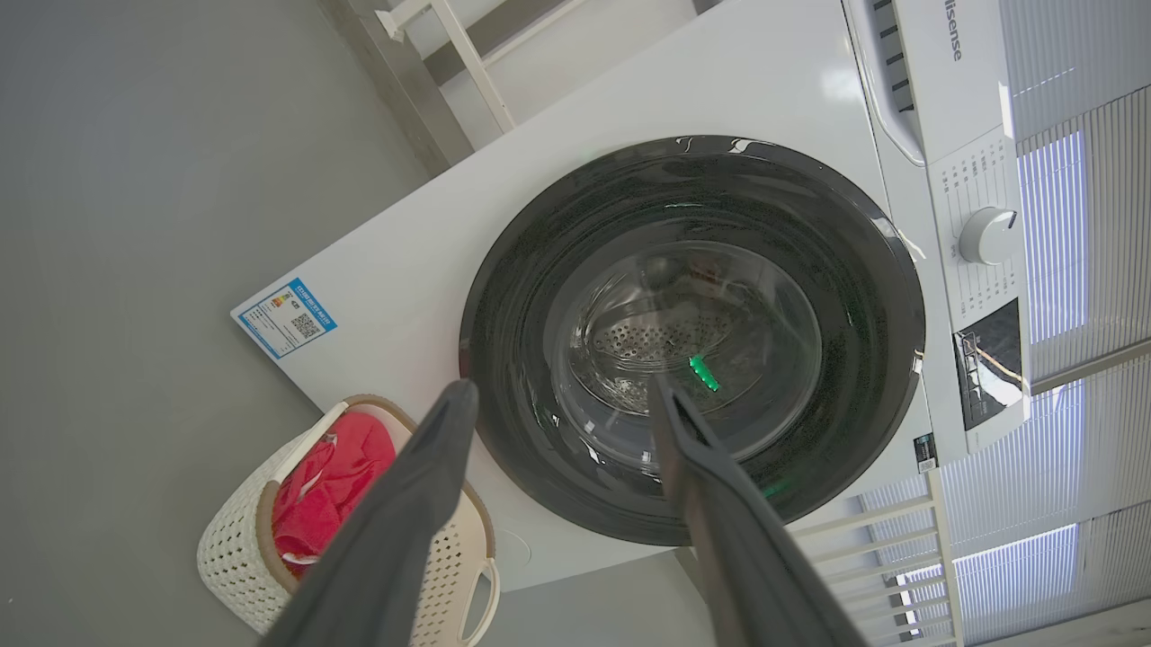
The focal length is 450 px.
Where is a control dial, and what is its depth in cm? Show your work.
Pixel: (985, 235)
Edges: (959, 236), (1022, 236)
Size in pixels = 1022 − 959 = 63 px
True size ≈ 5.7 cm
Depth = focal length × true size ÷ size in pixels = 450 × 5.7 ÷ 63 = 40.7 cm
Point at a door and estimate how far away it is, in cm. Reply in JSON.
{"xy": [539, 270], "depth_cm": 41.6}
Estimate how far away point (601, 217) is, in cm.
39.2
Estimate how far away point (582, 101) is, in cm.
35.7
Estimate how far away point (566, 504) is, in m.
0.544
